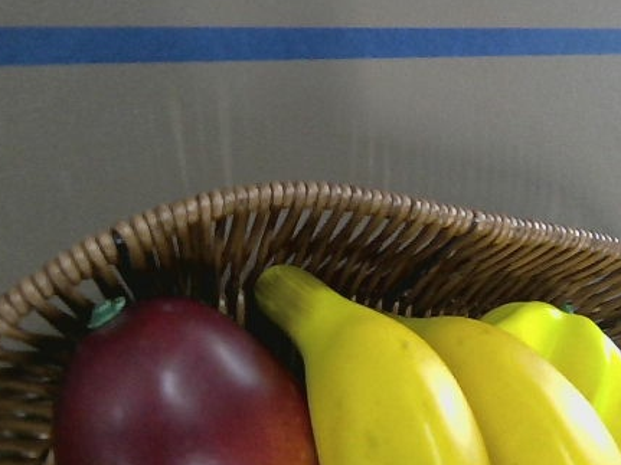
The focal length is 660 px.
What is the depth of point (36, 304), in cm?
15.0
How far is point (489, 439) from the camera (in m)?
0.159
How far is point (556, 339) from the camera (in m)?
0.207
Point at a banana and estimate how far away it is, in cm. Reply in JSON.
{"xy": [402, 457], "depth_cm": 14.3}
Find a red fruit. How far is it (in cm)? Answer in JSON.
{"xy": [188, 461], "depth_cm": 14.5}
